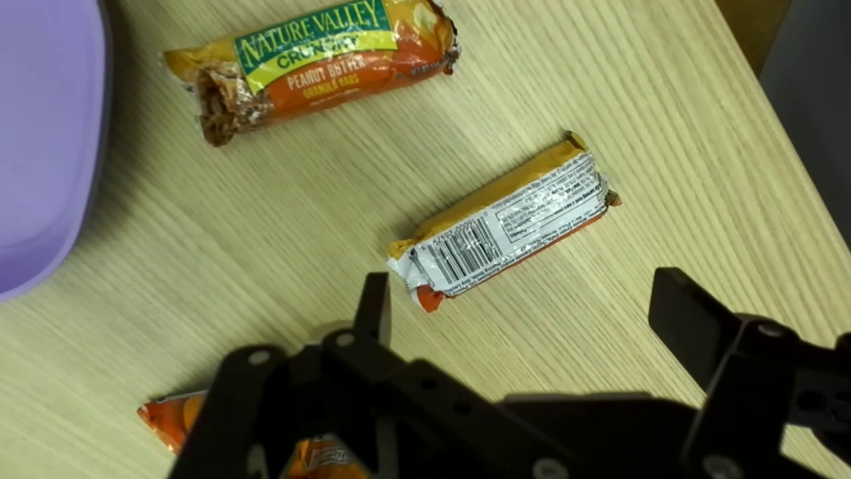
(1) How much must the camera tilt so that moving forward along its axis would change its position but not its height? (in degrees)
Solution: 71
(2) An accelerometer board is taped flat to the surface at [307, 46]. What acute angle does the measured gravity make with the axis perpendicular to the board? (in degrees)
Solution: 9
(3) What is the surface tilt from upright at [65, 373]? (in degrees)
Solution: 90
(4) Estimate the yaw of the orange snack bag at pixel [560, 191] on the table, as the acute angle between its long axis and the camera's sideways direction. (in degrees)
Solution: 30
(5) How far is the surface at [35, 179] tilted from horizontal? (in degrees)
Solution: 1
